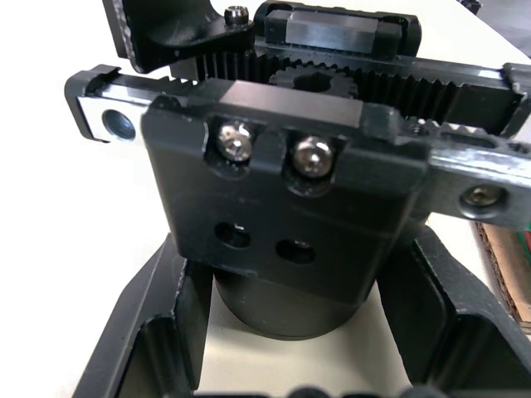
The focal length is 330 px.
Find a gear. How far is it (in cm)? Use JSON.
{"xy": [304, 78], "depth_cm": 5.8}
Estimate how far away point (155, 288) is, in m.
0.062
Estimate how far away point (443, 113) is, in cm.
6.3
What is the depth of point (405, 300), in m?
0.068
